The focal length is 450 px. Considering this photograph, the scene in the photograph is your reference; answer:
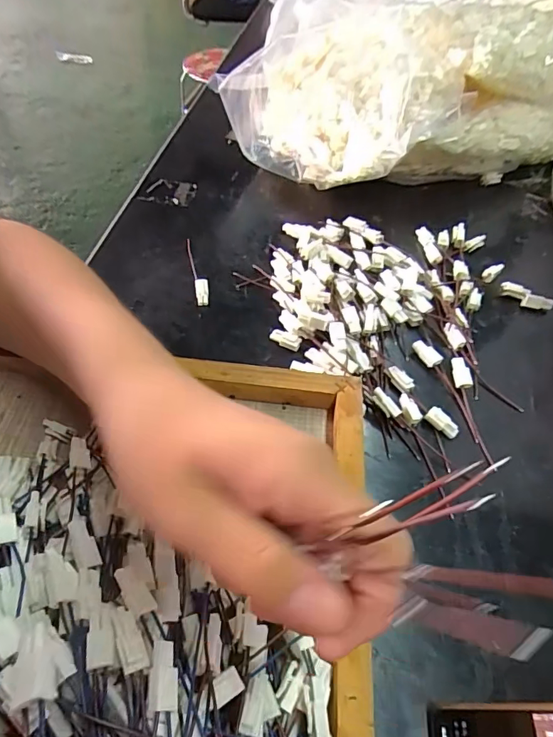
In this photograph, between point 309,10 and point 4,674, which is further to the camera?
point 309,10

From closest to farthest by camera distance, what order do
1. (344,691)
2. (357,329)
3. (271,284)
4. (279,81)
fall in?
(344,691) < (357,329) < (271,284) < (279,81)

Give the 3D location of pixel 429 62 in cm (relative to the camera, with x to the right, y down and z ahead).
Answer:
(15.7, -31.3, 53.9)

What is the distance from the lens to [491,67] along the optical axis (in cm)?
53.6

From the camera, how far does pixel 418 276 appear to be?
1.512 feet

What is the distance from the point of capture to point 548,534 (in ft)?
0.985

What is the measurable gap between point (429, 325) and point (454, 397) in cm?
7.6

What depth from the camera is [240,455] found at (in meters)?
0.146

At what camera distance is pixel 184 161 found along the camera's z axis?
607 millimetres

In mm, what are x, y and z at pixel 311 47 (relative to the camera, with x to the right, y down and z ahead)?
(39, -382, 616)

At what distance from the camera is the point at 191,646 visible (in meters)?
0.189

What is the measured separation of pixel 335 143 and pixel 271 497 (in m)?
0.467

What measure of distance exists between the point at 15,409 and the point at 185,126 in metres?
0.473

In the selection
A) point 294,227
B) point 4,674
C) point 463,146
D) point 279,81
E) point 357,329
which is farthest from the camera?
point 279,81

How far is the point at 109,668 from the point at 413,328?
1.178ft

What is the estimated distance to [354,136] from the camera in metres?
0.520

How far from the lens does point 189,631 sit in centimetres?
19.3

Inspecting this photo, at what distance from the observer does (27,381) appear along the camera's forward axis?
330 millimetres

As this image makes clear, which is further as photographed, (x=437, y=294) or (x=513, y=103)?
(x=513, y=103)

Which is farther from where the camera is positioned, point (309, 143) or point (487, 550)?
point (309, 143)

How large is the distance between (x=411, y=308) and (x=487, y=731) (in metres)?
0.323

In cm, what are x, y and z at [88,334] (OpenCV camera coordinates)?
(-9.0, -1.4, 21.2)

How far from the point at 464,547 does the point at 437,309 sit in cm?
21.8
